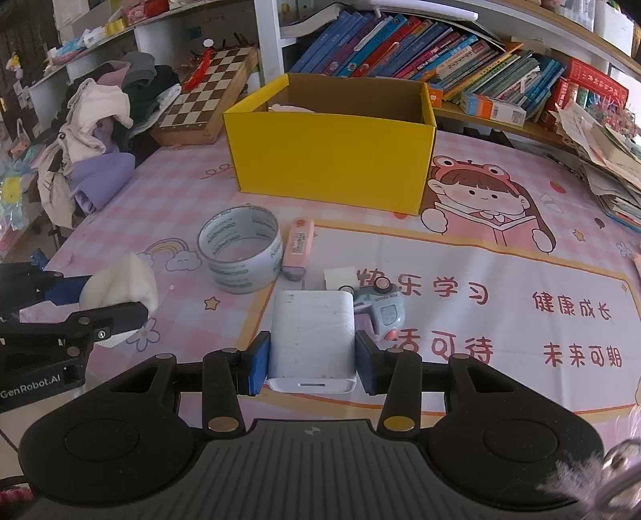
Can the hand, opened 0.06 m, get around the white charger block at (313, 332)?
Yes
Farther one, the pink stick at (299, 248) or the toy car at (381, 308)? Tell me briefly.
The pink stick.
